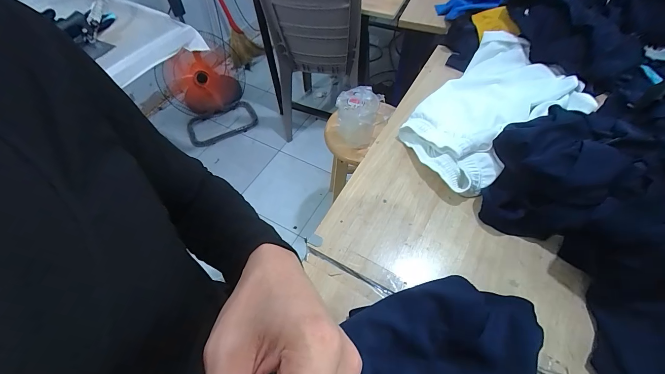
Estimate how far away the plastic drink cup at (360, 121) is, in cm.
90.1
